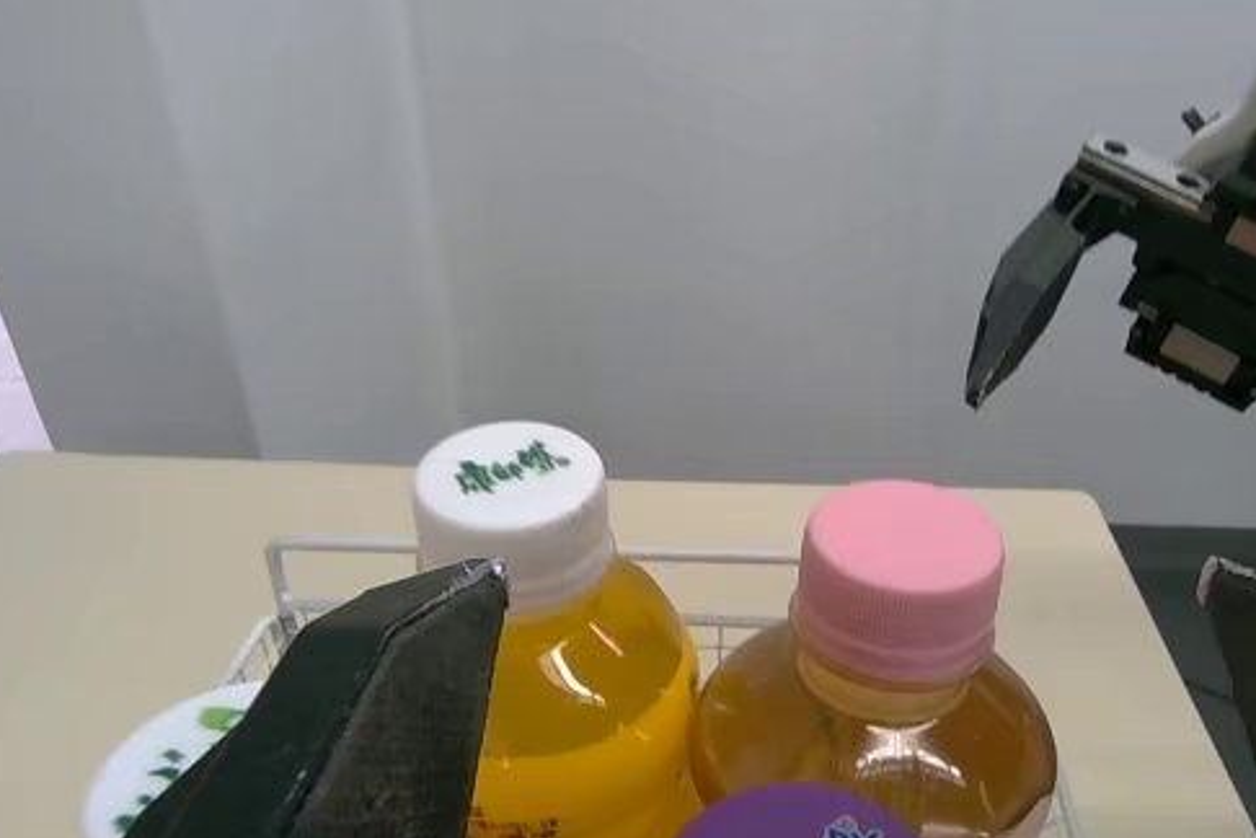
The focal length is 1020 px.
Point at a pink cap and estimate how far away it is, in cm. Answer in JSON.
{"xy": [903, 557], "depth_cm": 15.2}
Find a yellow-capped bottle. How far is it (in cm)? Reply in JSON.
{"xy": [580, 787], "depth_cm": 16.7}
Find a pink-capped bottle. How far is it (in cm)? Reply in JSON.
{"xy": [879, 697], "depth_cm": 15.7}
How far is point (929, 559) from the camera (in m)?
0.151
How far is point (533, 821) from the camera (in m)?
0.165
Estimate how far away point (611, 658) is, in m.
0.171
